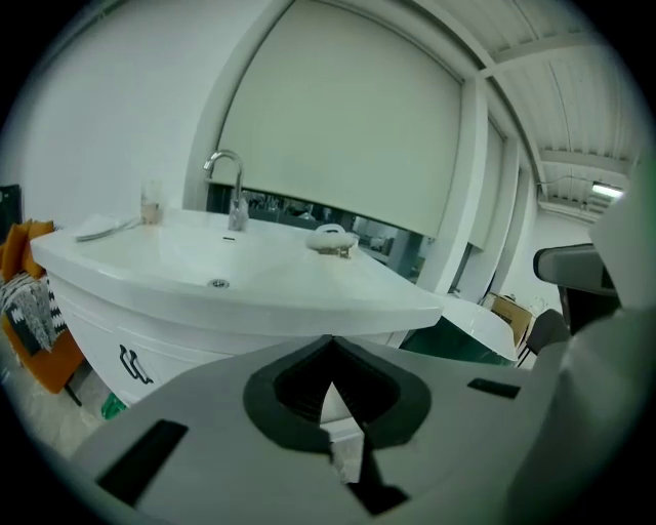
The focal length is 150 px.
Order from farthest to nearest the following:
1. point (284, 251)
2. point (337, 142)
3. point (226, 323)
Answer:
point (337, 142) → point (284, 251) → point (226, 323)

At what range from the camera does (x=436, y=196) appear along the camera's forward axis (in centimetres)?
101.3

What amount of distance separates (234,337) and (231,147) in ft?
2.884

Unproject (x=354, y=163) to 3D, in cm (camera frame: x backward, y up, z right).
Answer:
(-78.9, 55.7, 14.2)

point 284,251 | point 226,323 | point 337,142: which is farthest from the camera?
point 337,142

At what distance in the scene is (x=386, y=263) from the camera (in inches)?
68.00

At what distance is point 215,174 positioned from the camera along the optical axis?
0.636m

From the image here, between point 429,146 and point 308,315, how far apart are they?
4.413ft

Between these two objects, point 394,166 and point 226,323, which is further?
point 394,166

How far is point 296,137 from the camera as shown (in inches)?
26.24

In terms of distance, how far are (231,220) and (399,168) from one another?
99.5cm

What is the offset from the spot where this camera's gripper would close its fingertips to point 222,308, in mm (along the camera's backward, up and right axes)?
(-45, -1, -131)

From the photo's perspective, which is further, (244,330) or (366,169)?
(366,169)

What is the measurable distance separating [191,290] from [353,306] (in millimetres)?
207

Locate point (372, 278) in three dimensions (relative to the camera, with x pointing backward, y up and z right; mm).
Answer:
(-441, -50, 127)

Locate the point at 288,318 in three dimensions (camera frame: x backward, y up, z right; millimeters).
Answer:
(-183, -71, -51)

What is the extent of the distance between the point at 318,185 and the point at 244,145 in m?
0.442

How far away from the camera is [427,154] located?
0.865 meters

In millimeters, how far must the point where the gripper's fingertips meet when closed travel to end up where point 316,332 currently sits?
106

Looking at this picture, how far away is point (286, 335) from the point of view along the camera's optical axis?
0.633 feet

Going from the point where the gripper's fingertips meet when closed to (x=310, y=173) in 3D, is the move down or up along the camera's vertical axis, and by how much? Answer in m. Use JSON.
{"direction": "up", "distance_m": 0.520}

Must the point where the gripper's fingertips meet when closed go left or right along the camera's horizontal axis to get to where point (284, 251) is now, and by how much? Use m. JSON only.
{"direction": "left", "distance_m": 0.160}

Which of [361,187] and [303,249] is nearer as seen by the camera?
[303,249]

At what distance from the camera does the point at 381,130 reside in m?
0.742

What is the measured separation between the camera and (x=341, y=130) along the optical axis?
0.700 m

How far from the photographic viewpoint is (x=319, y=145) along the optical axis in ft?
2.321

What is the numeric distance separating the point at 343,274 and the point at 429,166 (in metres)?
1.106
